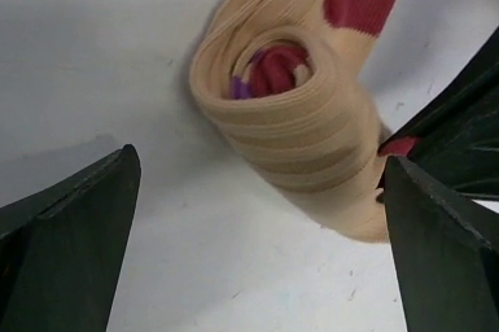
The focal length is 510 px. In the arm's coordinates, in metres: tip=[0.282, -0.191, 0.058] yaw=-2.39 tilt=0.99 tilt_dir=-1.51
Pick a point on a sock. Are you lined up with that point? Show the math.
Sock: pixel (284, 51)
Spot straight below the gripper: (171, 134)
Error right in the picture ≈ 0.033 m
Error up in the picture ≈ 0.029 m
Picture right, in the arm's axes = (cos(yaw), sin(yaw)) = (cos(-2.39), sin(-2.39)) = (-0.731, -0.683)
Picture up, in the arm's axes = (-sin(yaw), cos(yaw)) = (0.683, -0.731)
Move = error right · picture right + error up · picture up = 0.033 · (-0.731, -0.683) + 0.029 · (0.683, -0.731) = (-0.004, -0.044) m
Target = tip + move = (0.282, -0.191) + (-0.004, -0.044) = (0.278, -0.235) m
Length of the move = √((-0.004)² + (-0.044)²) = 0.044 m
Lined up (within 0.02 m)? 0.044 ≥ 0.02, so no
